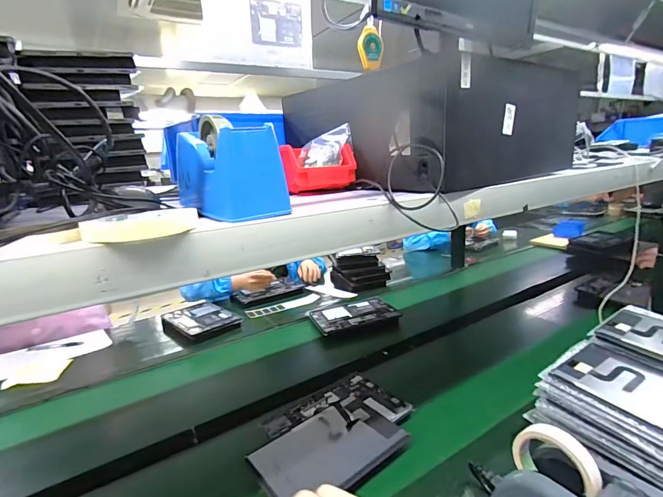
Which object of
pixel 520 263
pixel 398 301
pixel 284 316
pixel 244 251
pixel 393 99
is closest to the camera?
pixel 244 251

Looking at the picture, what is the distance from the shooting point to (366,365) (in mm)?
946

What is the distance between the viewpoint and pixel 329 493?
249mm

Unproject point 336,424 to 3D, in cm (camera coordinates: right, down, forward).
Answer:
(0.9, 34.0, 71.8)

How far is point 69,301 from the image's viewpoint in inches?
11.72

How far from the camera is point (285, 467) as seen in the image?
0.596 metres

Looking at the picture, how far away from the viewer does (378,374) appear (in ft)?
5.578

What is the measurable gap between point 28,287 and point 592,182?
1.178 metres

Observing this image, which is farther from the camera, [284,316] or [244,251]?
[284,316]

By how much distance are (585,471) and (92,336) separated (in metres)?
1.277

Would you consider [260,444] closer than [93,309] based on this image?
Yes

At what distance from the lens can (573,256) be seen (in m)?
1.793

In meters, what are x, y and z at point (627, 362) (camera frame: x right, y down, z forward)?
(0.556, 0.214, 0.698)

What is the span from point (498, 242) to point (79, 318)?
78.95 inches

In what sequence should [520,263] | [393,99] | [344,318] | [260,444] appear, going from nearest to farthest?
[393,99] < [260,444] < [344,318] < [520,263]

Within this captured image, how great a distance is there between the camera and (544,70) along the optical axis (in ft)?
1.833

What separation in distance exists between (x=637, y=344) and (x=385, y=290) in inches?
33.73

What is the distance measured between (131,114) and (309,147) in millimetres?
319

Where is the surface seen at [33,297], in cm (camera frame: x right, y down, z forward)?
(-22.8, 3.7, 28.5)

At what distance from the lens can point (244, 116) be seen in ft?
2.633

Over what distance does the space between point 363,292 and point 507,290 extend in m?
0.702

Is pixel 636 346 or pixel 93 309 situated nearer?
pixel 636 346

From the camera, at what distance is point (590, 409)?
59.4 cm
